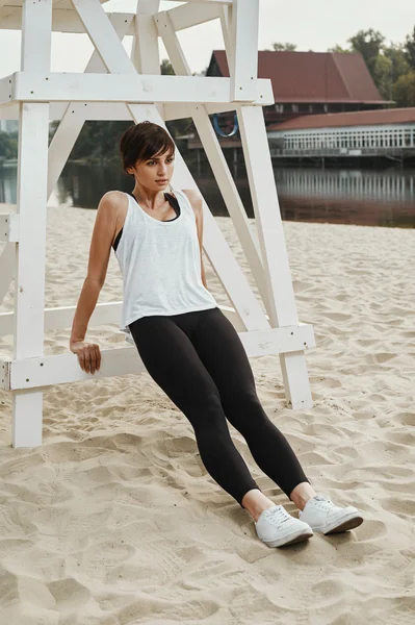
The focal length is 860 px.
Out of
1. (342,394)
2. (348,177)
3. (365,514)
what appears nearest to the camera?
(365,514)

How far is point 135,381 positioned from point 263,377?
650mm

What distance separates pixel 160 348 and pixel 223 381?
9.5 inches

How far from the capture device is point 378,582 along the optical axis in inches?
88.9

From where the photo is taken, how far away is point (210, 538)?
2.54 metres

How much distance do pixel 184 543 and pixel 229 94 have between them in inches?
74.7

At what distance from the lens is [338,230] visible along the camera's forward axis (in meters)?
12.8

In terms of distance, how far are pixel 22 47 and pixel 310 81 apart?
6491 centimetres

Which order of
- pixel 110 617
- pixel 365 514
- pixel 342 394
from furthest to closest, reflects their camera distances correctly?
pixel 342 394 → pixel 365 514 → pixel 110 617

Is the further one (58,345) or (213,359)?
(58,345)

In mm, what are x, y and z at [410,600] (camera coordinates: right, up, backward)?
(514, -728, -2170)

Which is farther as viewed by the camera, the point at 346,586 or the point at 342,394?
the point at 342,394

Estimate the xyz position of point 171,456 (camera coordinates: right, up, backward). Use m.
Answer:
(-0.14, -0.54, -3.23)

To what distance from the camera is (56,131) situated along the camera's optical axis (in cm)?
398

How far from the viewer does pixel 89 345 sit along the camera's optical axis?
330 cm

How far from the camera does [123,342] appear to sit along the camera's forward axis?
5203mm

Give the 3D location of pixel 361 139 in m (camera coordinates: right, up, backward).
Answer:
(9.60, 10.80, -53.44)

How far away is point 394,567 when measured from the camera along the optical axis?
236cm

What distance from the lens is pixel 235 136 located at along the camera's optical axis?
195 ft

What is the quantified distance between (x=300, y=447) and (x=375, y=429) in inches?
14.5

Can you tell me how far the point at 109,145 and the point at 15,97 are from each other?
2935 inches

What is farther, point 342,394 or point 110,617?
point 342,394

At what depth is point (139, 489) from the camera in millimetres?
2877
